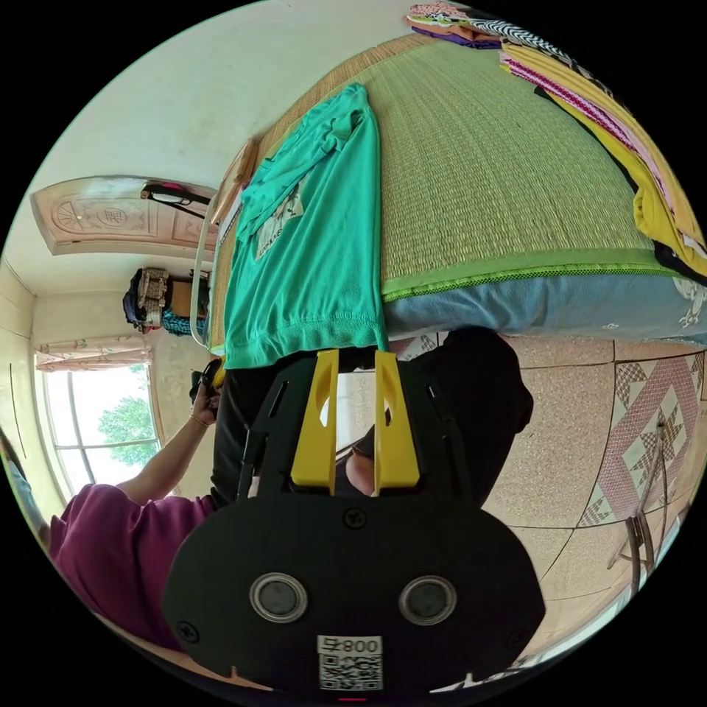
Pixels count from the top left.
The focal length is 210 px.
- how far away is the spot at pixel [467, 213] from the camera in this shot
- I'd say 5.4 inches.
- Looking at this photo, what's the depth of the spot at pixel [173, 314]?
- Around 59.5 inches.
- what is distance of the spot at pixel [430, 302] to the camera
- Estimated at 7.1 inches.
